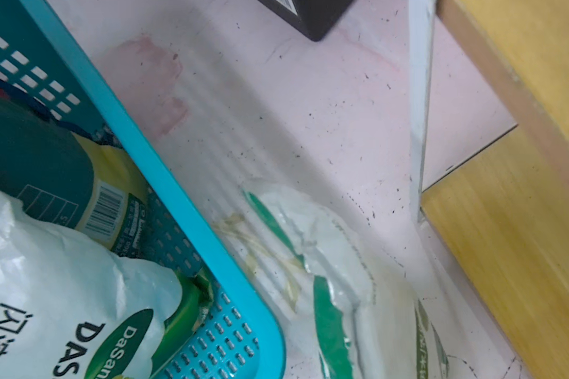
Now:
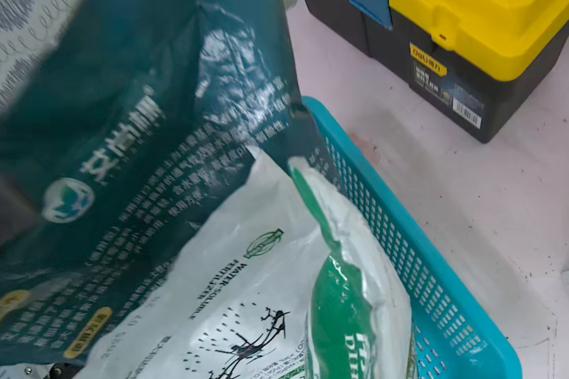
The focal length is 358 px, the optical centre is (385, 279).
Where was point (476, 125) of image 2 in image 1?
[296, 15]
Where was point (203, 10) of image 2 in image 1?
out of view
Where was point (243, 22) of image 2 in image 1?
out of view
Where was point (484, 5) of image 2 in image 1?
out of view
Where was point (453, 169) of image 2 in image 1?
[277, 79]
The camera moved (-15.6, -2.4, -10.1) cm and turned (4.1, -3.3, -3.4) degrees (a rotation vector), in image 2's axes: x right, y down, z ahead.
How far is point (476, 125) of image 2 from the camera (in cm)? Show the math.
Match in image 1: (296, 15)
Lens distortion: small, but non-square pixels can throw off triangulation
Depth by eye: about 42.0 cm
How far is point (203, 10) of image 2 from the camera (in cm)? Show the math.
Match in image 1: out of view, so can't triangulate
Depth by eye: about 15.6 cm
